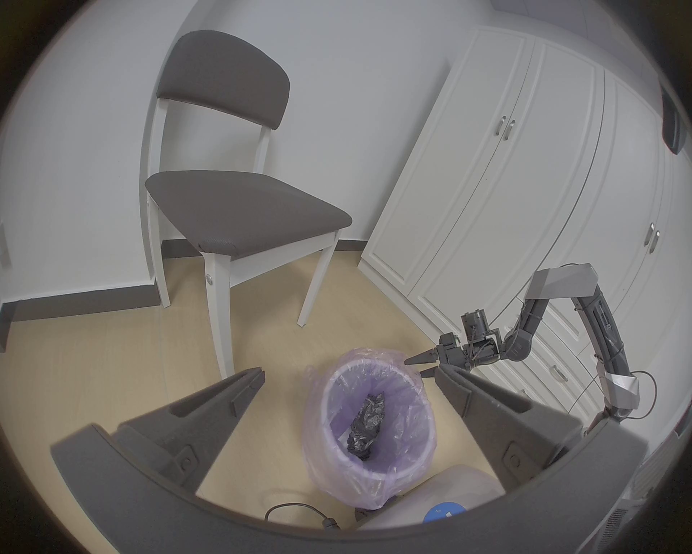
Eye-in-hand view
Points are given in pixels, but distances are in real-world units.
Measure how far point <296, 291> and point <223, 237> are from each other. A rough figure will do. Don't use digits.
sixty-six centimetres
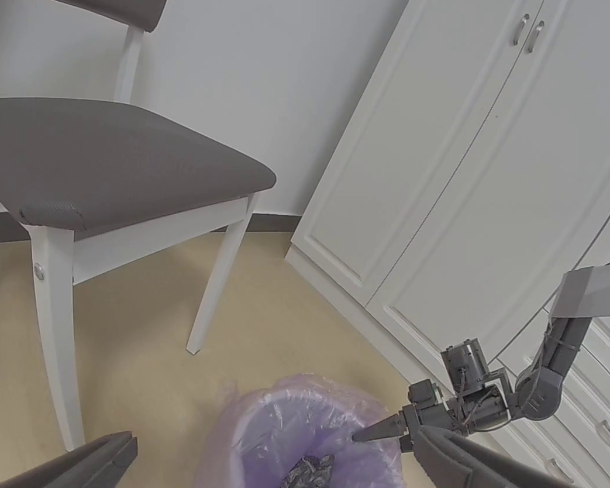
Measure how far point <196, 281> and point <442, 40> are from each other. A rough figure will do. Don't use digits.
one hundred four centimetres
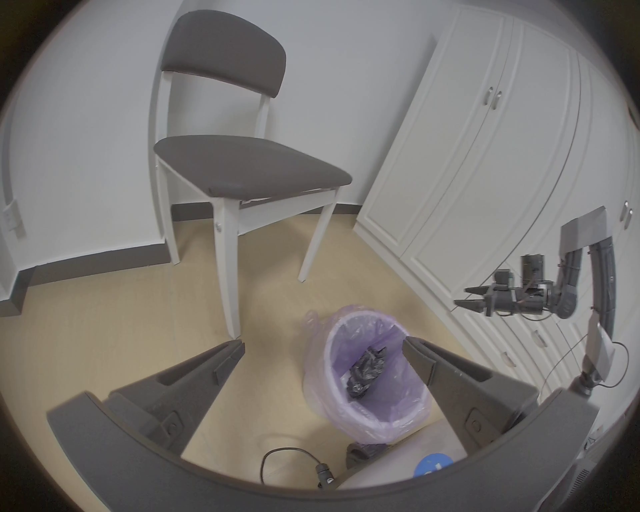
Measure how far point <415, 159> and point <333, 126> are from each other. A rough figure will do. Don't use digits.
forty-seven centimetres
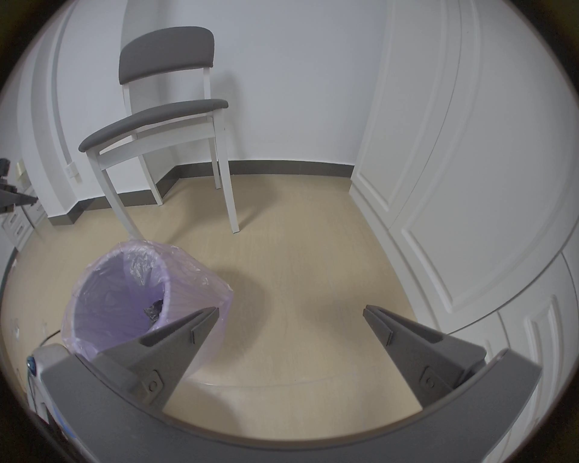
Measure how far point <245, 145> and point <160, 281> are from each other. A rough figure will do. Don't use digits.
eighty-four centimetres
